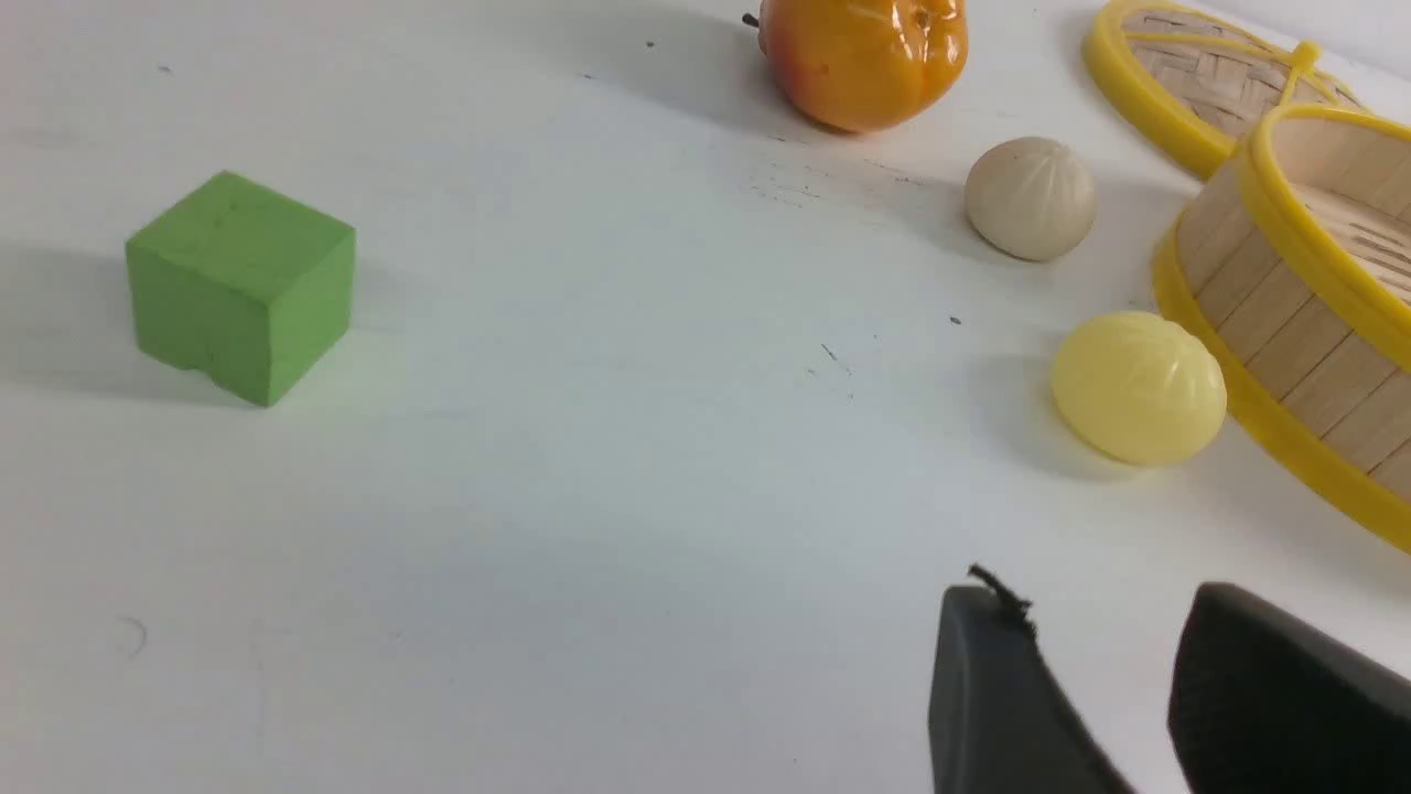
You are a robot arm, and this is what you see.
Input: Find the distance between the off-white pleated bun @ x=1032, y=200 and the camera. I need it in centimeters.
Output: ~37.8 cm
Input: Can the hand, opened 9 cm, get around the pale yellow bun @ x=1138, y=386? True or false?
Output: True
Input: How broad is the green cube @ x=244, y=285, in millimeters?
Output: ~54 mm
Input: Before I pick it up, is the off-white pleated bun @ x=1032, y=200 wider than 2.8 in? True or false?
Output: False
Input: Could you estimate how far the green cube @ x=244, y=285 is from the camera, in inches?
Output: ~8.6 in
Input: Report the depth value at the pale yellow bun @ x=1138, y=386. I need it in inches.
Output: ~12.2 in
